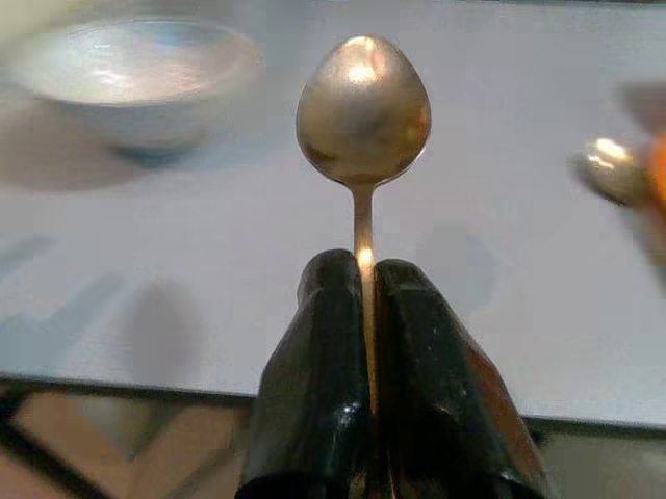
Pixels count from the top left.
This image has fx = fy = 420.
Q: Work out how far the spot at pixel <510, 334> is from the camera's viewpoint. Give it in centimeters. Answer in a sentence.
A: The depth of the spot at pixel <510, 334> is 21.9cm.
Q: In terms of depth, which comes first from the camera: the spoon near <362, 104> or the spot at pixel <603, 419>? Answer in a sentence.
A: When the spoon near <362, 104> and the spot at pixel <603, 419> are compared by distance to the camera, the closer is the spoon near <362, 104>.
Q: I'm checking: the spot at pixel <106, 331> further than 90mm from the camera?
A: Yes
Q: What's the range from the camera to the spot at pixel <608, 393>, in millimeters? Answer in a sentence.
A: The estimated depth of the spot at pixel <608, 393> from the camera is 198mm.
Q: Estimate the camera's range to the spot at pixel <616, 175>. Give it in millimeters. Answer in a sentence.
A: Relative to the camera, the spot at pixel <616, 175> sits at a depth of 302mm.
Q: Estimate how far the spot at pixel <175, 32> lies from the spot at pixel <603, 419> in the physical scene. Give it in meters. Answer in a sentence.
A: Between the spot at pixel <603, 419> and the spot at pixel <175, 32>, the distance is 0.393m.
